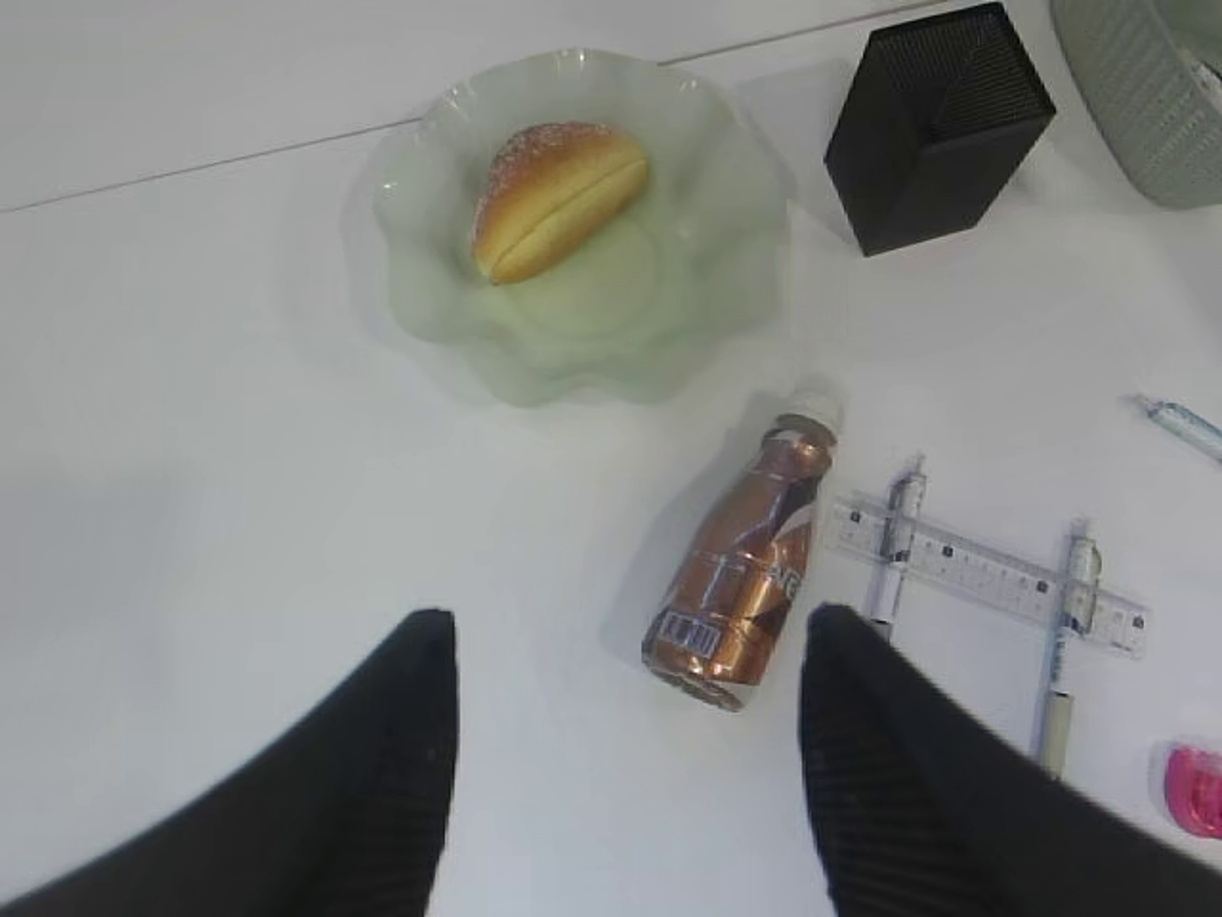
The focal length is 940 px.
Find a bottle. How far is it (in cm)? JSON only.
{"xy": [715, 631], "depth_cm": 43.1}
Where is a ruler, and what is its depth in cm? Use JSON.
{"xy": [974, 572], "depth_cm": 49.4}
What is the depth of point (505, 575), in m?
0.496
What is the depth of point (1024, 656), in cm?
48.6
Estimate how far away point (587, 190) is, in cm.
50.9
